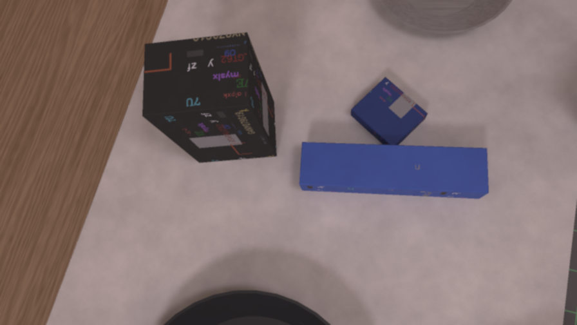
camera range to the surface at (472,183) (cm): 45
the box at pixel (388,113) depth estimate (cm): 49
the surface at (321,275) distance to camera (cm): 48
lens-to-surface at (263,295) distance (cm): 43
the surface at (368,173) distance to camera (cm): 46
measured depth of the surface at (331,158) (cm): 47
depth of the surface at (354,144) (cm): 47
